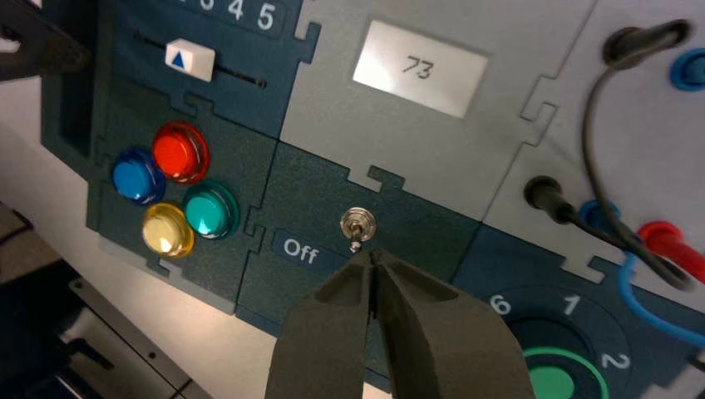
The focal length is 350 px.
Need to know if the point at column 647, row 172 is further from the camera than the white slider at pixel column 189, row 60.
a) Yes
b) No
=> b)
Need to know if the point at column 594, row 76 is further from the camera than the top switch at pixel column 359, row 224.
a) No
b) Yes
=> a)
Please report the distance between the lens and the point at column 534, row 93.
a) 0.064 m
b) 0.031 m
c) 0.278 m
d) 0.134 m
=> d)
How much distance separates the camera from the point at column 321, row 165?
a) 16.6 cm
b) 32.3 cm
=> a)
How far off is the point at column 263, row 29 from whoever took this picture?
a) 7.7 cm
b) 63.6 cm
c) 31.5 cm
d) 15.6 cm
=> d)
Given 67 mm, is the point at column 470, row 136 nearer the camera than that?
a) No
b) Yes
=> a)
